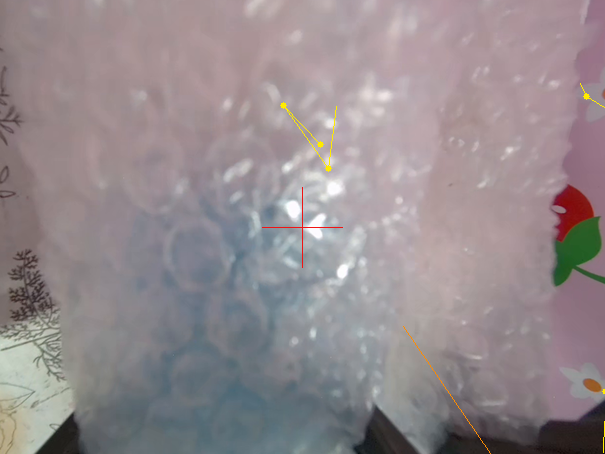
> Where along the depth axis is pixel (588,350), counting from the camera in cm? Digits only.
56.5
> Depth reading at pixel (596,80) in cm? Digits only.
45.6
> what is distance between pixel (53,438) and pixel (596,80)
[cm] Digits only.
58.6
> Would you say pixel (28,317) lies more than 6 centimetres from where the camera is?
yes
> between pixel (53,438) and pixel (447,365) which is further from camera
pixel (447,365)
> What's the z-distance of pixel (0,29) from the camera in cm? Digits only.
7.3
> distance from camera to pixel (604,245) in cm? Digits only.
51.5
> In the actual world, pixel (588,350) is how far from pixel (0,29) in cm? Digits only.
71.0
